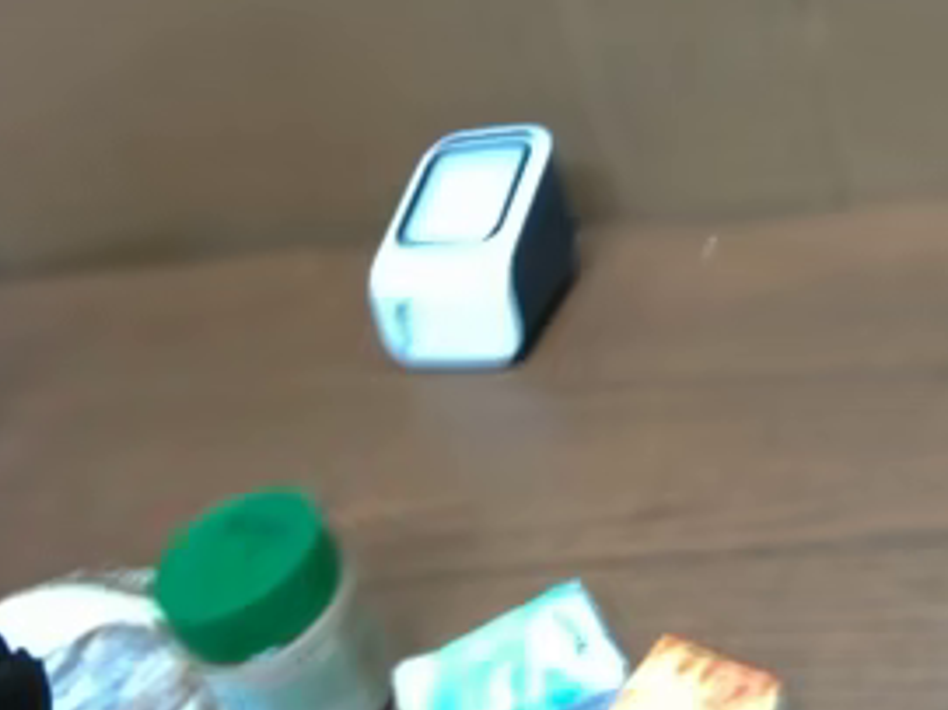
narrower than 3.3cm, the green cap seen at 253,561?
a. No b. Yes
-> a
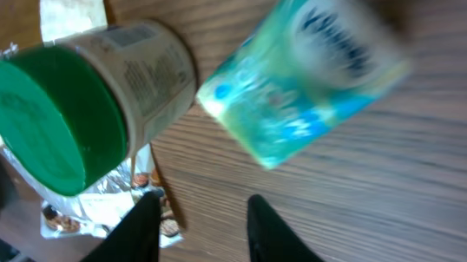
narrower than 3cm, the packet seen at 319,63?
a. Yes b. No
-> b
